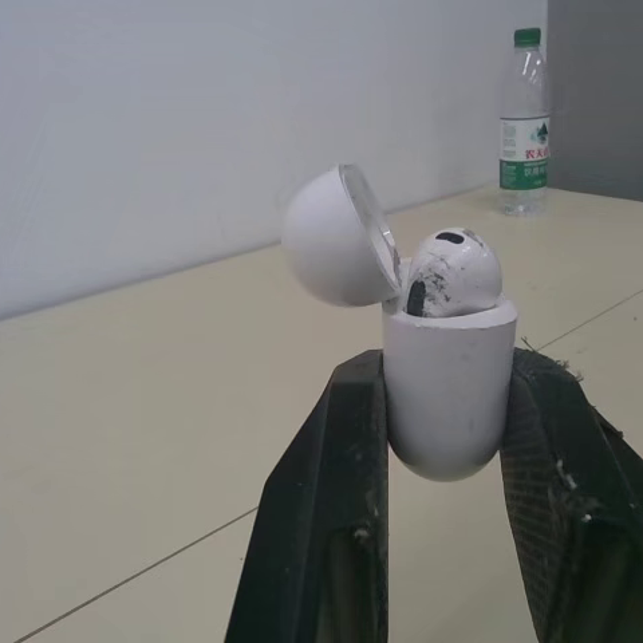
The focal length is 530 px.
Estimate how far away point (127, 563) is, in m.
0.244
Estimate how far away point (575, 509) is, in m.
0.061
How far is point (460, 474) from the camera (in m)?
0.082
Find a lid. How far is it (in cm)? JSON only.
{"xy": [336, 235], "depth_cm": 6.9}
